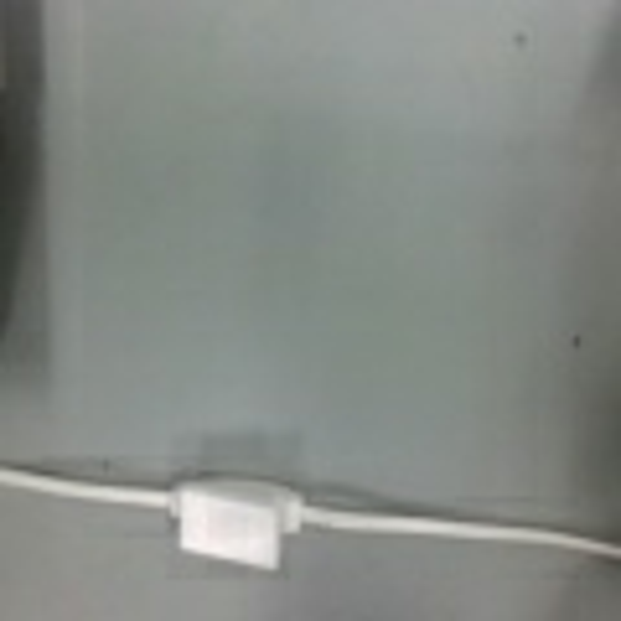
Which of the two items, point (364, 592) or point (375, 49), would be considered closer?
point (375, 49)

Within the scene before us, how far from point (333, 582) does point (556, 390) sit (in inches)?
5.43

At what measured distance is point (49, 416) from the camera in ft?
1.143

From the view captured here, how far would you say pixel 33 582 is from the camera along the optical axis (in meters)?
0.377

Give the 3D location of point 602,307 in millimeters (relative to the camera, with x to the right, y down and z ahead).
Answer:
(113, -11, 333)

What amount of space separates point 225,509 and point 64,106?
0.175m

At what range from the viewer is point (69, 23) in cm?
30.0

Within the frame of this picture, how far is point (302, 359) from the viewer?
34.0 centimetres

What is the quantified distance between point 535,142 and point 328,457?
0.161 metres

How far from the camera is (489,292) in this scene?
0.330 meters

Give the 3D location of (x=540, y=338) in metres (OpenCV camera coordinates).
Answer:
(0.088, 0.002, 0.337)

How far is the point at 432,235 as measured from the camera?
0.323 metres

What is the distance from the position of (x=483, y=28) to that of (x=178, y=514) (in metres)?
0.239

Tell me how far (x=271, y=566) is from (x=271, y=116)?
188 millimetres

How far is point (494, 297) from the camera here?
331 mm

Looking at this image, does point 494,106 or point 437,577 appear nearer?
point 494,106

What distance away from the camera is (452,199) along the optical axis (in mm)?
319

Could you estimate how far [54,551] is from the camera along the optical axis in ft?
1.217

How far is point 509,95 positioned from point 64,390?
22.3cm

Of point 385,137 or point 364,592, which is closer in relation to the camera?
point 385,137

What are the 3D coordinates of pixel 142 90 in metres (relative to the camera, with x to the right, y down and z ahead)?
(-0.075, -0.095, 0.308)
